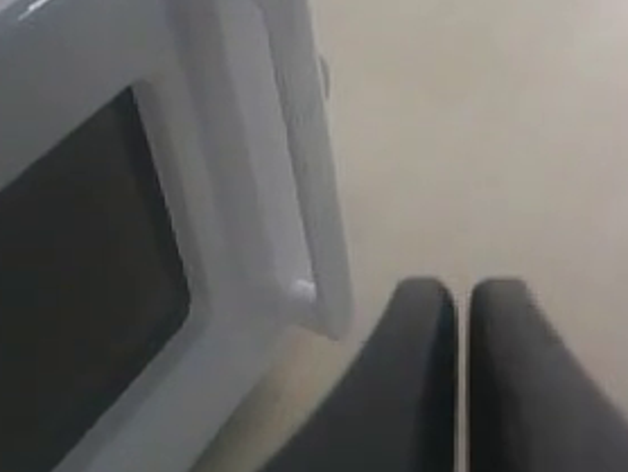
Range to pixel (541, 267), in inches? ~22.5 inches
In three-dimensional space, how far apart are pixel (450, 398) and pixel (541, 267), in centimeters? ~49.0 centimeters
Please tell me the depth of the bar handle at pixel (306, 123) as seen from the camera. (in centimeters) ~43.0 centimeters
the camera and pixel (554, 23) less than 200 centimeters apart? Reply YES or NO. YES
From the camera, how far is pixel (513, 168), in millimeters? ~631 millimeters
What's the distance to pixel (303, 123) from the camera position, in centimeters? ~42.9 centimeters
